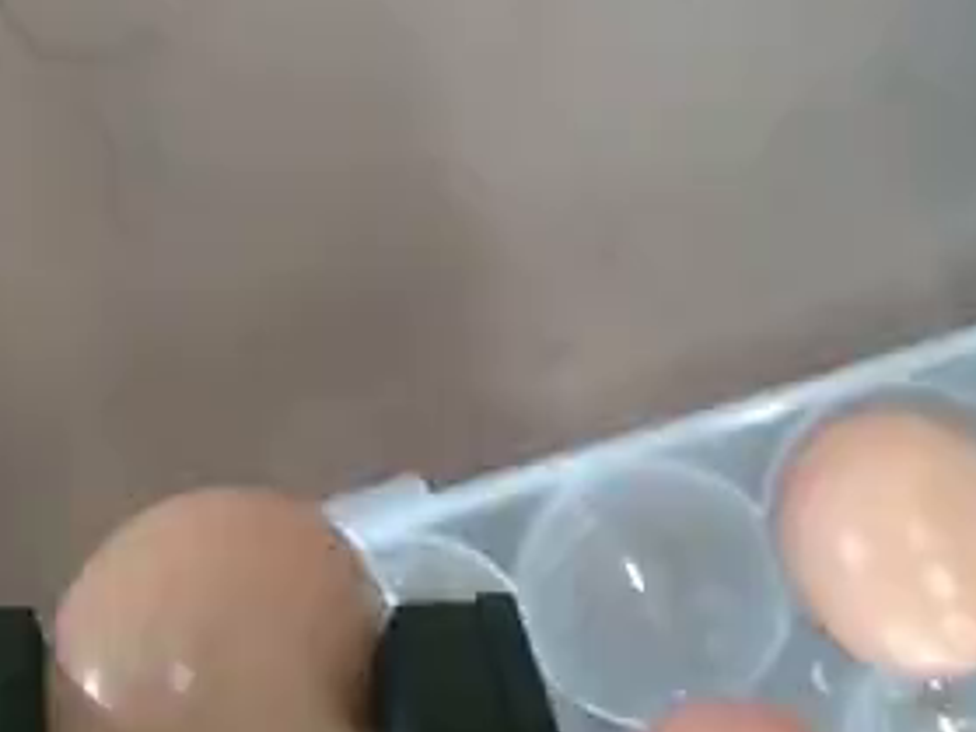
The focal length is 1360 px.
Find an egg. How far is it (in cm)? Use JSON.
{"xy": [218, 625], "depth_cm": 12.8}
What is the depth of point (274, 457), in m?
0.29
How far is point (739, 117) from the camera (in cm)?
27.0
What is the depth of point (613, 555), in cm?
25.9
